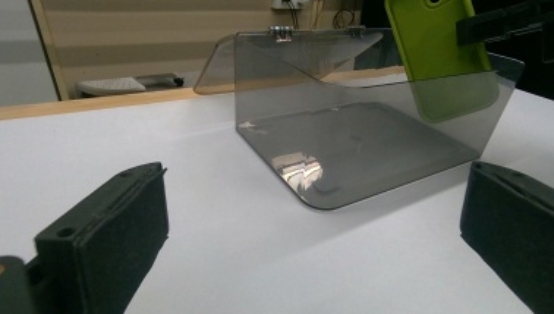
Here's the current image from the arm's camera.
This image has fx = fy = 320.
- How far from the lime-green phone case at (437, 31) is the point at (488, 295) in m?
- 0.25 m
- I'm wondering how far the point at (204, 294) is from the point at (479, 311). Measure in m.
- 0.16 m
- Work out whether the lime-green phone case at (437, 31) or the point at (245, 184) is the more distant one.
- the lime-green phone case at (437, 31)
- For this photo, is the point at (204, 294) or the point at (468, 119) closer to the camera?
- the point at (204, 294)
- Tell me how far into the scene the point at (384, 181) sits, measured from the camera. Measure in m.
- 0.26 m
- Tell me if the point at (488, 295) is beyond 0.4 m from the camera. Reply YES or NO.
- NO
